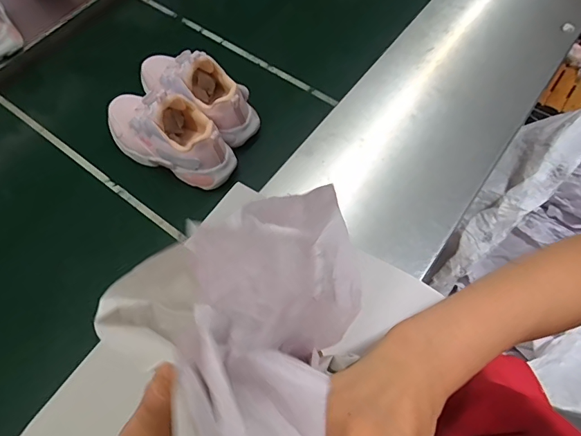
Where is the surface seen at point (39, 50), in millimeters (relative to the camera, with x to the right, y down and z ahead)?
(-444, -296, 743)

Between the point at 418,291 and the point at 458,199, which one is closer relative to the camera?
the point at 418,291

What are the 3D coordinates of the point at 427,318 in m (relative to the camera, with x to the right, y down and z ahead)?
(0.093, 0.067, 0.283)

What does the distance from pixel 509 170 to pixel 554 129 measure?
0.342 feet

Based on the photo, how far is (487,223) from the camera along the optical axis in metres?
0.743

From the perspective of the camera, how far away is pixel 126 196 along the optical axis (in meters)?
0.600

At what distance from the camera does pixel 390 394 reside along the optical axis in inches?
9.14

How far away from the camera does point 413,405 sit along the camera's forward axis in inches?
9.25

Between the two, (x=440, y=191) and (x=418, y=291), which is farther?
(x=440, y=191)

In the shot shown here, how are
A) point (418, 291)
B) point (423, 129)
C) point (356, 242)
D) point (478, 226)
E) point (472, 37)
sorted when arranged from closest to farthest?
1. point (418, 291)
2. point (356, 242)
3. point (423, 129)
4. point (472, 37)
5. point (478, 226)

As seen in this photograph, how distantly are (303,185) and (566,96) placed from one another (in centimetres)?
70.8

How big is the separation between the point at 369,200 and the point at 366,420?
0.376 metres

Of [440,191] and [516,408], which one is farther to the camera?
[440,191]

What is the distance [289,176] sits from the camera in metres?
0.578

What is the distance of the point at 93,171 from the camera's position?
628 mm

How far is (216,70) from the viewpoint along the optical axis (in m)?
0.603

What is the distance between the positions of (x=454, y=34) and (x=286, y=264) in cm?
63.0

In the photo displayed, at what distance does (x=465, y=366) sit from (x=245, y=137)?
452mm

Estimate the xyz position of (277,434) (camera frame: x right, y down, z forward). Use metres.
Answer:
(-0.006, 0.101, 0.195)

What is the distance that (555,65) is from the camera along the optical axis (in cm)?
65.9

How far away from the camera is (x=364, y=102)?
62.4cm

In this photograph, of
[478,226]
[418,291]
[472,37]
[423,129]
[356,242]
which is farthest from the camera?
[478,226]

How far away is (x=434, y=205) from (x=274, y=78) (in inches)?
13.25
